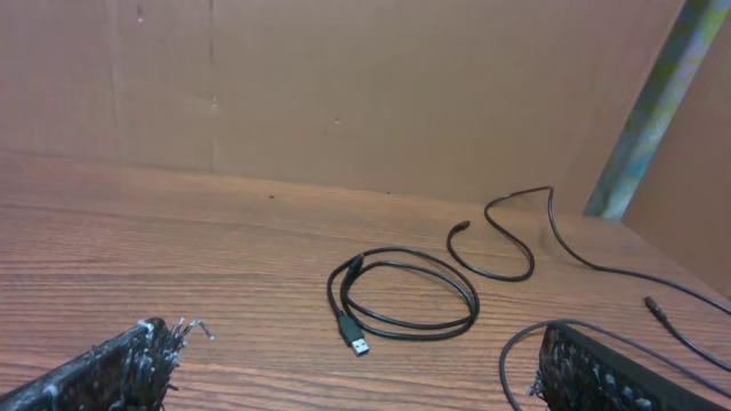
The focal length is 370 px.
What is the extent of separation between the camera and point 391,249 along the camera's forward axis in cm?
48.4

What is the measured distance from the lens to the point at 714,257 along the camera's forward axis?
522 millimetres

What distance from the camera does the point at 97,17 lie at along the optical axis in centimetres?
51.7

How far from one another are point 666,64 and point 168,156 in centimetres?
80.9

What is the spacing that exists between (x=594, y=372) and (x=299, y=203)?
51.7 cm

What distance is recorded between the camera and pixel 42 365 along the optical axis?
10.73 inches

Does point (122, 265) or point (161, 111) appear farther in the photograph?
point (161, 111)

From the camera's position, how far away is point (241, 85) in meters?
0.564

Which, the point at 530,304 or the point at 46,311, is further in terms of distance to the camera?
the point at 530,304

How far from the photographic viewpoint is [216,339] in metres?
0.317

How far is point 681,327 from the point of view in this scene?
1.404 feet

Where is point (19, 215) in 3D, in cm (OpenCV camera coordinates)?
(-40.7, 1.3, 43.7)

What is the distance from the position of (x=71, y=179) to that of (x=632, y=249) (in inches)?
34.10

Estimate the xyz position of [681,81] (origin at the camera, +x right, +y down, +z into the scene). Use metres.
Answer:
(0.507, -0.194, 0.583)

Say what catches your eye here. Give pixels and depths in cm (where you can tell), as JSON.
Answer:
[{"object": "greenish post", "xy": [651, 103], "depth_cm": 60.2}, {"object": "cables", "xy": [351, 331]}]

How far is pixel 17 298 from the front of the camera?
0.325m

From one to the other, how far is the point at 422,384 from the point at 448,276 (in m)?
0.158

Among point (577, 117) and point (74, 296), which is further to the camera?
point (577, 117)
